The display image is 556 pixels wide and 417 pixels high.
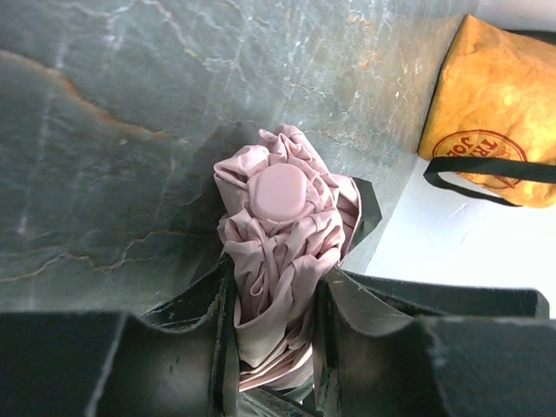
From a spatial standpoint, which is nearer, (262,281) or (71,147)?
(71,147)

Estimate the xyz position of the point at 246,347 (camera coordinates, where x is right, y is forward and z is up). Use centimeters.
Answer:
(-1.2, 10.8, -4.4)

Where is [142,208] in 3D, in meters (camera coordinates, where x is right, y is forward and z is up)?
(-0.043, 0.104, 0.000)

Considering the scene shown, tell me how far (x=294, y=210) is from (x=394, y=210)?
772 mm

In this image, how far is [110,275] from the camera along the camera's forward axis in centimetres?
10.4

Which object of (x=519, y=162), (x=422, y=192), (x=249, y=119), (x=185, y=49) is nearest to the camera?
(x=185, y=49)

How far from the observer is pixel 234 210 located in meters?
0.11

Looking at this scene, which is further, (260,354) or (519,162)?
(519,162)

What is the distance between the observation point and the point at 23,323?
35 mm

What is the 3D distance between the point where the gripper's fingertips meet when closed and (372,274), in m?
0.71

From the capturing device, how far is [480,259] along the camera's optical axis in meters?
0.76

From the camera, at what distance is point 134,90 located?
0.278 feet

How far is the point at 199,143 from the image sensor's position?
0.11 meters

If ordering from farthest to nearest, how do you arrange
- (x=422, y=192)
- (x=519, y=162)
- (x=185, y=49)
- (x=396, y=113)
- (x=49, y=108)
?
1. (x=422, y=192)
2. (x=519, y=162)
3. (x=396, y=113)
4. (x=185, y=49)
5. (x=49, y=108)

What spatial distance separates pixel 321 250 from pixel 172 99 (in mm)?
63

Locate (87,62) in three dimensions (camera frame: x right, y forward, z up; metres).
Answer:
(-0.042, 0.072, 0.032)

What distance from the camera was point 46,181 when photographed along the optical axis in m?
0.07

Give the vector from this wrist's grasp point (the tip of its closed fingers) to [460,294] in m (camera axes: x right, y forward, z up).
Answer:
(0.089, 0.016, -0.022)

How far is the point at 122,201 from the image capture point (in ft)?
0.32

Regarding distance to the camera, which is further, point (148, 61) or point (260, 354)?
point (260, 354)

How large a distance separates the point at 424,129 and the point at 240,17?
0.61m

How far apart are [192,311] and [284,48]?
0.11 m

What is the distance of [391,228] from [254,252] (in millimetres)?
768

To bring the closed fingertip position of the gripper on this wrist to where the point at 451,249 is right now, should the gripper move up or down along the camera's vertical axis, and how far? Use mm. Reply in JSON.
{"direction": "down", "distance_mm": 73}

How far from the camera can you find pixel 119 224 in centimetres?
9.8

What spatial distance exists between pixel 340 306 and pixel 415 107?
45.4cm

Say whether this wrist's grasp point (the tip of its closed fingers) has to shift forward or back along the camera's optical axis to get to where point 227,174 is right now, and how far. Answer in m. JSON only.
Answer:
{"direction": "back", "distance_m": 0.036}
